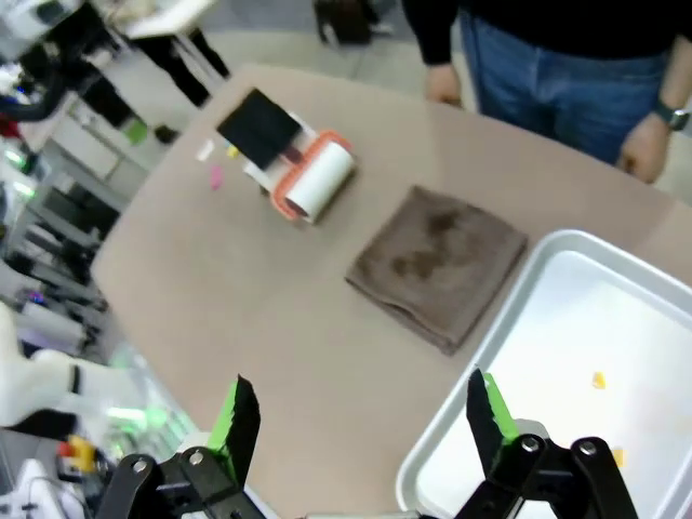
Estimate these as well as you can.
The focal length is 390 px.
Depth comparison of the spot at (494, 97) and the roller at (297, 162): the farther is the spot at (494, 97).
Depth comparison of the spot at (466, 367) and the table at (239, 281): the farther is the table at (239, 281).
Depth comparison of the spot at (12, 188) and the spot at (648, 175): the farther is the spot at (12, 188).
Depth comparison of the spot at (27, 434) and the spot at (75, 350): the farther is the spot at (75, 350).
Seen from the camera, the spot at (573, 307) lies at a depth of thirty-eight centimetres.
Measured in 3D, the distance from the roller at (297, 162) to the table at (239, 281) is nineteen centimetres.
